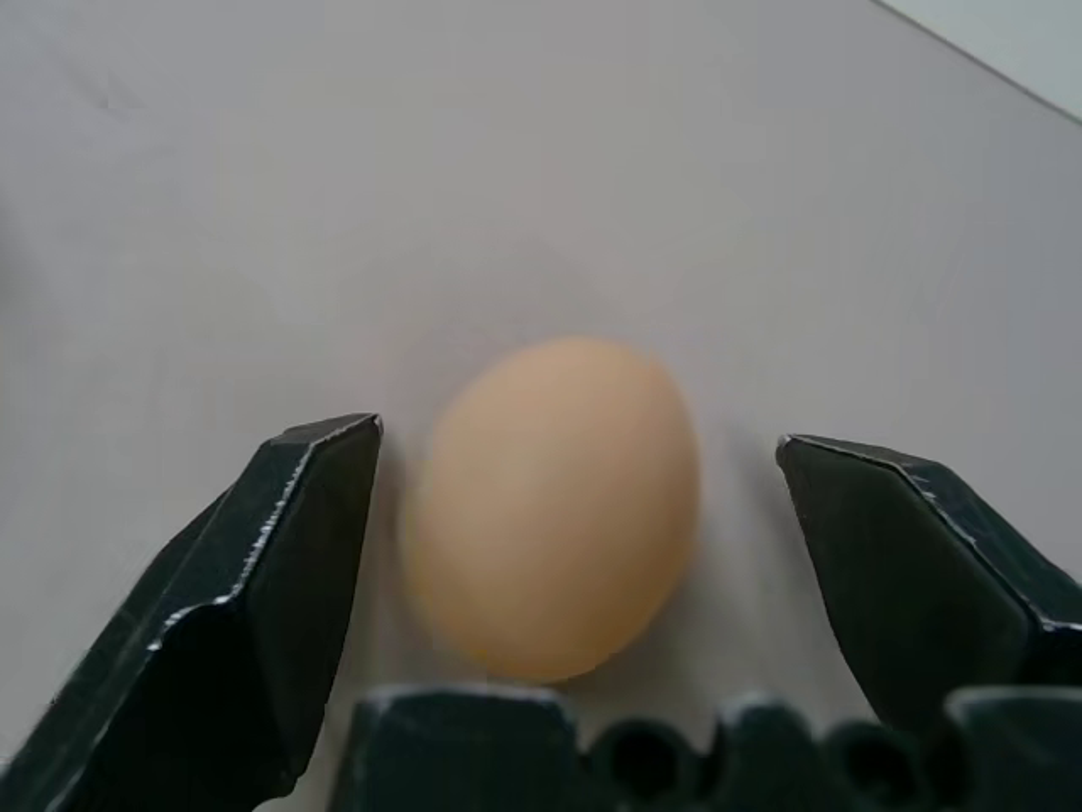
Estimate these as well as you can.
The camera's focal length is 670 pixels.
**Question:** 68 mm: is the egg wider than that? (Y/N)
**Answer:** N

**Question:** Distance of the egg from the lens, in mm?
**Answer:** roughly 79 mm

